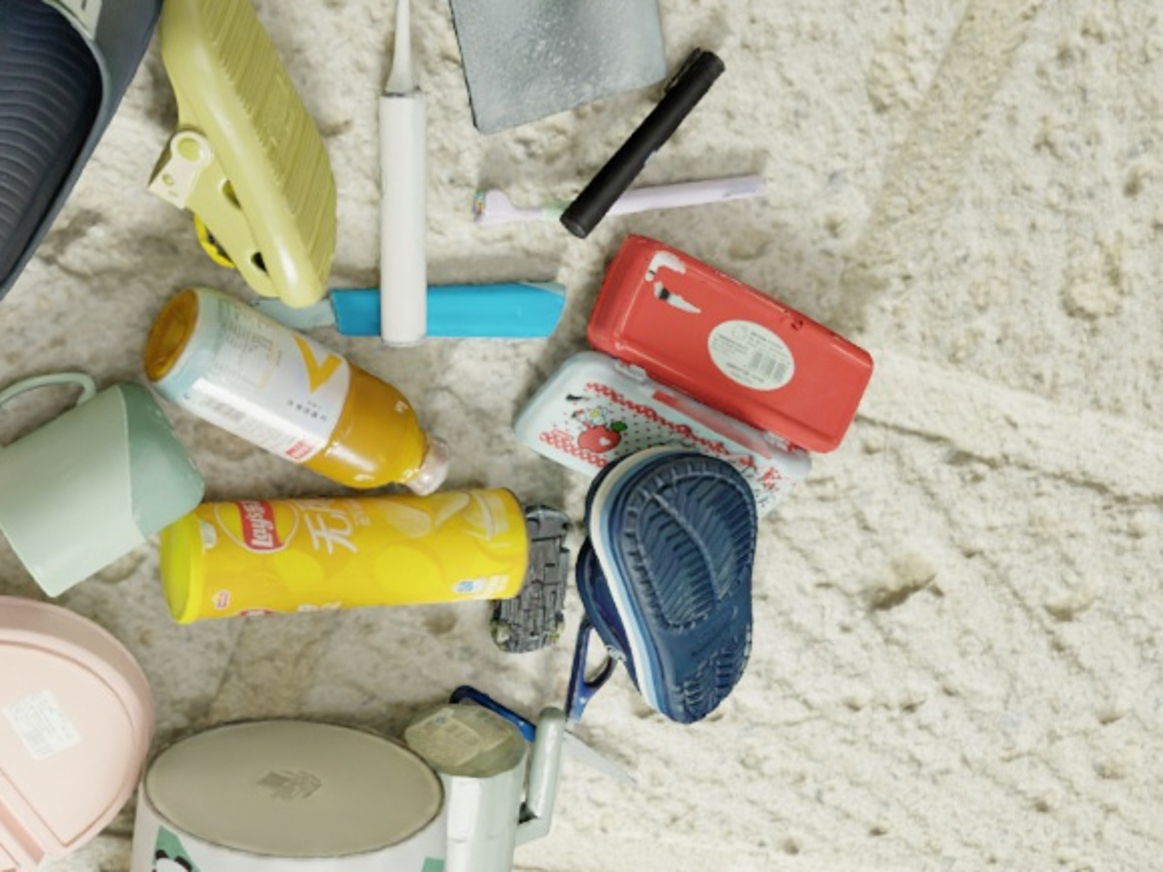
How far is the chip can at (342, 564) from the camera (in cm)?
109.6
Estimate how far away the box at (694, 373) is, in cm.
114.2
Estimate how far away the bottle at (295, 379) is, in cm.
104.5
